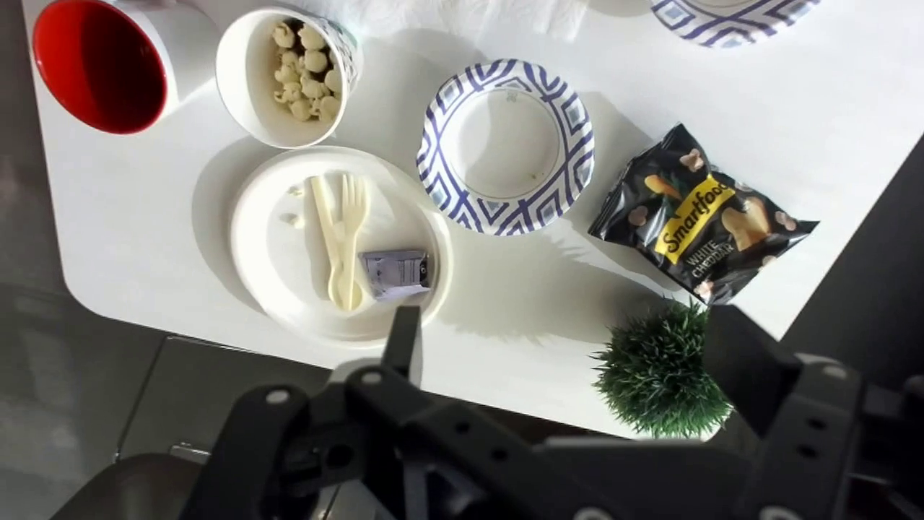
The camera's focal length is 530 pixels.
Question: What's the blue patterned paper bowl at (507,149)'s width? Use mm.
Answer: about 145 millimetres

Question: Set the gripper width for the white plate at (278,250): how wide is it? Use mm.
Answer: about 217 millimetres

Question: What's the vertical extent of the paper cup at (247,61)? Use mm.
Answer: about 110 millimetres

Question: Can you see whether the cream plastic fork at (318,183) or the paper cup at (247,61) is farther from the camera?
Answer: the cream plastic fork

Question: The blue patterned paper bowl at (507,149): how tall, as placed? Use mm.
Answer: about 35 millimetres

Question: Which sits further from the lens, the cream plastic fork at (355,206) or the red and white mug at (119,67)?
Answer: the cream plastic fork

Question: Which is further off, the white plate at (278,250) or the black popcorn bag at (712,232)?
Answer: the white plate

